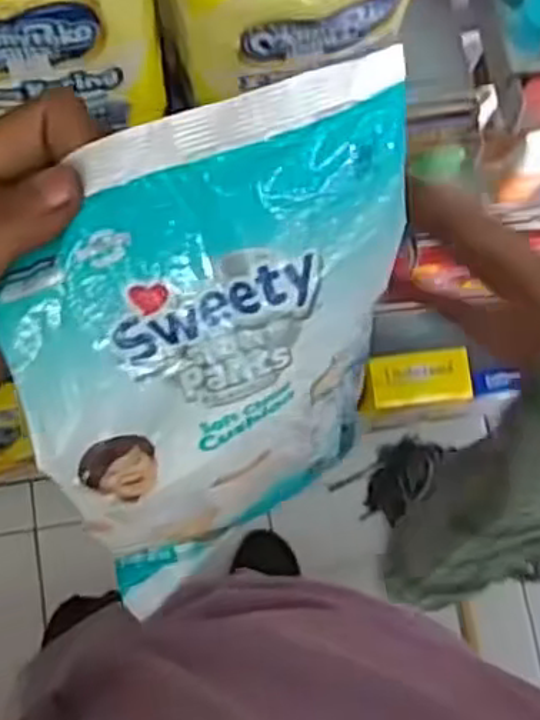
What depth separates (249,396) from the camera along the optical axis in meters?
0.269

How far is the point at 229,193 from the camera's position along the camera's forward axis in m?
0.243

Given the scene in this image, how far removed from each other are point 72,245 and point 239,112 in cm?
5.9

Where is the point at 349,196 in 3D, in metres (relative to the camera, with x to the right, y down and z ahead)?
(0.023, -0.048, 0.251)

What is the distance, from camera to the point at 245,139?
9.31 inches

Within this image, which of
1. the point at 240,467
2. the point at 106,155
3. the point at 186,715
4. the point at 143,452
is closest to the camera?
the point at 106,155

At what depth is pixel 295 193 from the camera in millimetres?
244

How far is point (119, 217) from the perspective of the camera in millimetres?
240

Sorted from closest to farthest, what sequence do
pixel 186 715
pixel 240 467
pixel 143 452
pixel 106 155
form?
pixel 106 155 < pixel 143 452 < pixel 240 467 < pixel 186 715

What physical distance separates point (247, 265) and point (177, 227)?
2.3 cm

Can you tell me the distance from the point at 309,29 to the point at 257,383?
0.251 m

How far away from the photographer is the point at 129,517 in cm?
29.1

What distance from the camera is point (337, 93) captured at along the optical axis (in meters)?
0.235

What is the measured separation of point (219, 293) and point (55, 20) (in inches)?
8.87

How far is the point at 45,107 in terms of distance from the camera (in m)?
0.238

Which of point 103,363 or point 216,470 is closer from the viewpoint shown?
point 103,363

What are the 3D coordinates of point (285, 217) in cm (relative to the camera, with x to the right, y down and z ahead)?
(0.4, -4.1, 24.7)

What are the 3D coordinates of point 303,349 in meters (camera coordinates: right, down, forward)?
(0.010, -0.003, 0.270)

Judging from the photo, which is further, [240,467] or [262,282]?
[240,467]

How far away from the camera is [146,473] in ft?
0.895

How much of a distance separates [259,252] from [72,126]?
0.065 m

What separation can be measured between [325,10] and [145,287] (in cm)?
24.7

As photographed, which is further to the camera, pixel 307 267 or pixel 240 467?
pixel 240 467
